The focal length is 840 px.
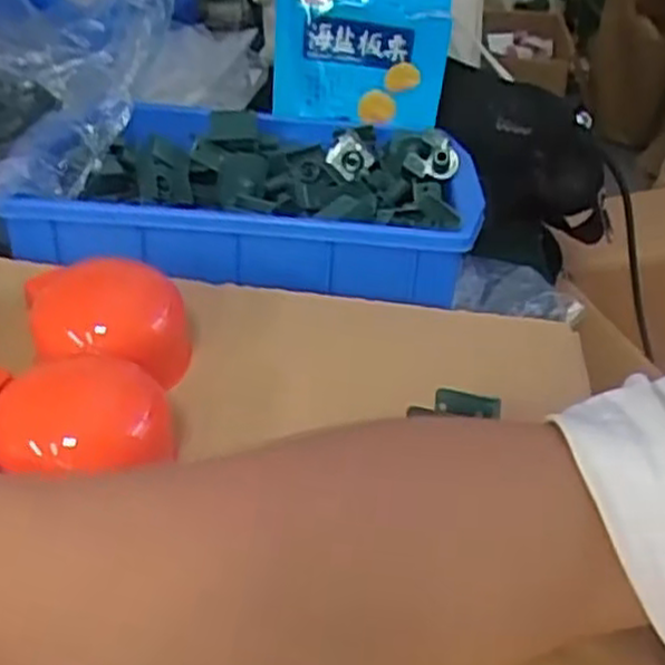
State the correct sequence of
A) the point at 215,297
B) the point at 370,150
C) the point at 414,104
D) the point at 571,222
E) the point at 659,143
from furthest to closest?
the point at 659,143 > the point at 571,222 > the point at 414,104 > the point at 370,150 > the point at 215,297

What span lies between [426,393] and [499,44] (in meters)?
1.96

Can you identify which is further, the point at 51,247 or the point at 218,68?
the point at 218,68

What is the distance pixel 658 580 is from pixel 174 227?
0.929 ft

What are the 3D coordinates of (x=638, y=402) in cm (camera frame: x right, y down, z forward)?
(8.3, 1.9, 22.4)

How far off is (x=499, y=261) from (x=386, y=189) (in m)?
0.08

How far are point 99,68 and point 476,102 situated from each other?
0.26m

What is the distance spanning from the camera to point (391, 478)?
19.9cm

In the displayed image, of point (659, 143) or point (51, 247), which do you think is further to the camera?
point (659, 143)

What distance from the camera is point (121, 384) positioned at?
0.987 feet

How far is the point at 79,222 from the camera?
1.351 ft

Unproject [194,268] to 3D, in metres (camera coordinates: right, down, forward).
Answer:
(-0.070, -0.033, 0.431)

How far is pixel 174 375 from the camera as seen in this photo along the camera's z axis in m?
0.34

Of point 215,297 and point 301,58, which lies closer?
point 215,297

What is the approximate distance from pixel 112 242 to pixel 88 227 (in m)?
0.01

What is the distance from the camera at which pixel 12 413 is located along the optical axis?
0.29 metres

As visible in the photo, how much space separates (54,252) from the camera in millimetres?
427

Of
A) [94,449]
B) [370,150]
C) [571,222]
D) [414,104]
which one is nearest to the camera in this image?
[94,449]

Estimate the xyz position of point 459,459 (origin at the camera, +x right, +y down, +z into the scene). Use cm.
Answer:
(3.2, 3.2, 21.0)

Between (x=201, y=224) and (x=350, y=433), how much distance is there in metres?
0.23

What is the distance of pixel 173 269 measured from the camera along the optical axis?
1.419 ft

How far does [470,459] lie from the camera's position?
21.2 centimetres

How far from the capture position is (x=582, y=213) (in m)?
0.62
